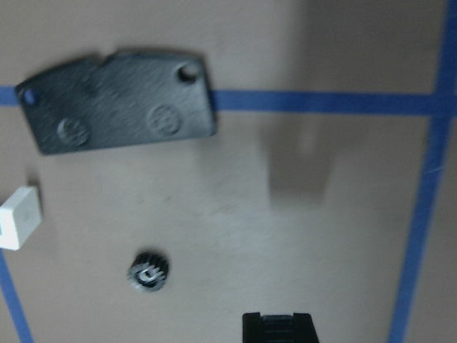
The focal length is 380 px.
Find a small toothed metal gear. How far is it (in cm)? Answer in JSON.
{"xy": [148, 273], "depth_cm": 22.2}
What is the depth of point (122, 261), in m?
0.225
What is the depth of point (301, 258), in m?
0.215
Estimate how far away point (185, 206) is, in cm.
20.6
